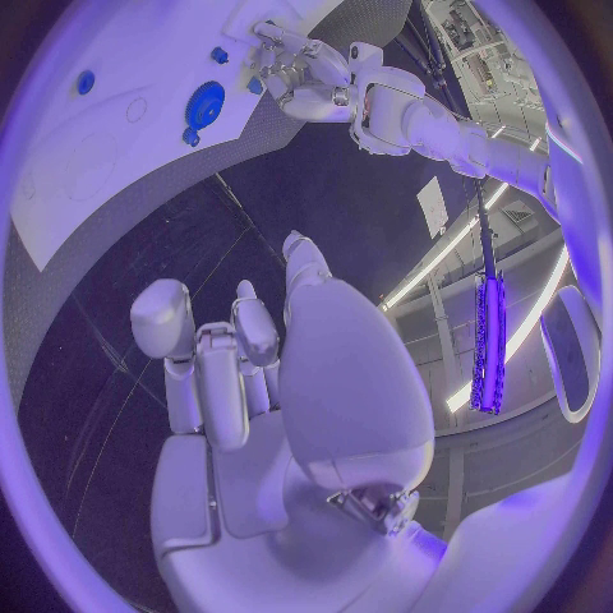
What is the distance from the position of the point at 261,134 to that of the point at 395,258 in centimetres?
111.6

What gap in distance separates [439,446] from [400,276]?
1358 mm

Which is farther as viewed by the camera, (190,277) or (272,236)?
(272,236)

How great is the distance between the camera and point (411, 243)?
3.553 feet

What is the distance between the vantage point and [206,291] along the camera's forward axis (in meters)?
0.760

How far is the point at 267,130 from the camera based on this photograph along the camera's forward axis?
0.393 meters

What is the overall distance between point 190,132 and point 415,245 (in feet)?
4.534

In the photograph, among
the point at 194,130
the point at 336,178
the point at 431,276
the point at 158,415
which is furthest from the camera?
the point at 431,276

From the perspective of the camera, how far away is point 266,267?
1.016 meters

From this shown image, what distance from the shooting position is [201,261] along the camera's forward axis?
2.484ft

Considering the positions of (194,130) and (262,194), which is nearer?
(194,130)

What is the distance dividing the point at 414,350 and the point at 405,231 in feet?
7.382

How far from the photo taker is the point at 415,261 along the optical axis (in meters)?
1.140

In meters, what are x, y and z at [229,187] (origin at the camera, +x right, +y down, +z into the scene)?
(-0.416, -0.559, 0.866)

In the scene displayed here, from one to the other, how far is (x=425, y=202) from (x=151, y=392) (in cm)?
174.4

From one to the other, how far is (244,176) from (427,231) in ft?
4.219

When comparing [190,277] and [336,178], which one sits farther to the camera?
[336,178]

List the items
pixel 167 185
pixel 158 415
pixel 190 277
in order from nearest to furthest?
pixel 167 185 < pixel 158 415 < pixel 190 277

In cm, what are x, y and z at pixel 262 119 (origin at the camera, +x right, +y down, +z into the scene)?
(-9.2, -36.2, 31.7)

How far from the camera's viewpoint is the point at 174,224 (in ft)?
2.124

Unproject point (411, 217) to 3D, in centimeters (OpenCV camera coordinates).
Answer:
(77.5, -49.7, 99.6)

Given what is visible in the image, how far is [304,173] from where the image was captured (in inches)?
35.08

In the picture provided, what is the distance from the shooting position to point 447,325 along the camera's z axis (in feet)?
6.484
